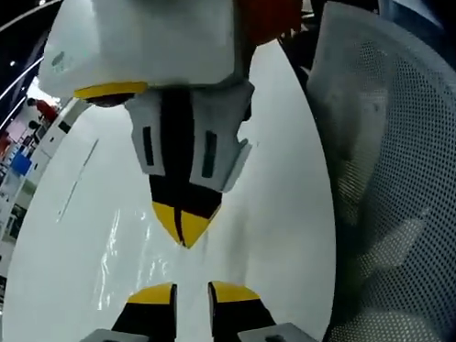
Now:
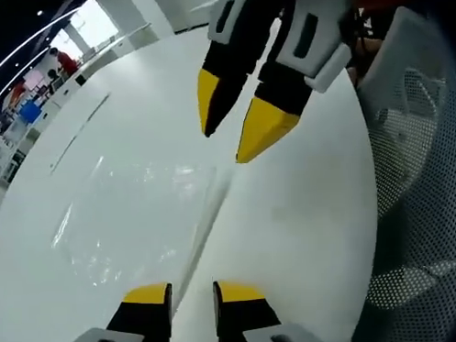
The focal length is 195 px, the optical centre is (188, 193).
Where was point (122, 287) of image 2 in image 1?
hidden
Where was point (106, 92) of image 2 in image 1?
[95, 136]
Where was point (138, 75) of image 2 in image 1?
[120, 116]
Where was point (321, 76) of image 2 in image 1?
moved
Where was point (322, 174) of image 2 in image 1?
[283, 170]
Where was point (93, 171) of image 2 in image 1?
[102, 209]
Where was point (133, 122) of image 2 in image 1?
[127, 161]
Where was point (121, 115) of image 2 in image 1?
[115, 157]
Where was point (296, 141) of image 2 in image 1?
[259, 150]
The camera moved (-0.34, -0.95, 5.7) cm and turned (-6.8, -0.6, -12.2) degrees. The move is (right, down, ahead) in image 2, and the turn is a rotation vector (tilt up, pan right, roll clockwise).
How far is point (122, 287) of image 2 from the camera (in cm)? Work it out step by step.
Match in image 1: hidden, so can't triangulate
Depth by eye: about 17.3 cm
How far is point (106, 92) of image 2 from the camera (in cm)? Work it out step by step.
Match in image 1: (95, 136)
Lens distortion: too large to triangulate
Depth by eye: about 53.7 cm
